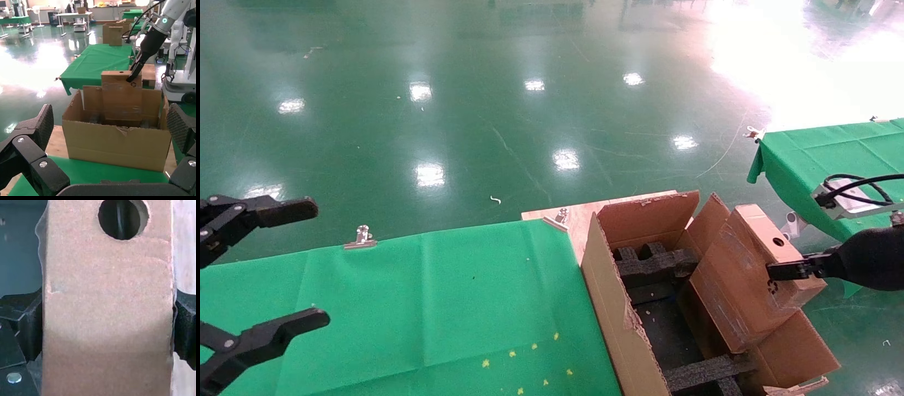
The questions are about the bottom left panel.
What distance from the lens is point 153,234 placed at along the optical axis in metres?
0.13

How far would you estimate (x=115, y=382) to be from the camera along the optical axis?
13.2 cm

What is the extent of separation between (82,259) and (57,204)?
0.02 meters

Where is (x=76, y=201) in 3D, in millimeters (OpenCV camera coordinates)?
(-8, -38, 130)

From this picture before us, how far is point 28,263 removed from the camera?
18.67 inches

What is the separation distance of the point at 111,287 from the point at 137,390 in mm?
41

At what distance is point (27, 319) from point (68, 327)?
0.02 metres

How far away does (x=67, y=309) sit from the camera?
131 millimetres

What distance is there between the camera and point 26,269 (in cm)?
47.5

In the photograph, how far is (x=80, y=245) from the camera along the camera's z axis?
0.428ft

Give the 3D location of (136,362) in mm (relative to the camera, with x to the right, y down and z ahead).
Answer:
(15, 25, 133)

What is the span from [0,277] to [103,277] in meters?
0.37

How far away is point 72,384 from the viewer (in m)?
0.13

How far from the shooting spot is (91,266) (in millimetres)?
131

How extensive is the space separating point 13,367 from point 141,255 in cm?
6.6

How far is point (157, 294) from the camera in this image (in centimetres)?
13.3

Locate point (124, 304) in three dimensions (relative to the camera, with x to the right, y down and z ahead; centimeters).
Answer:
(1.0, 0.2, 13.2)

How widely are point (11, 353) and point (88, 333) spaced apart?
3.9cm
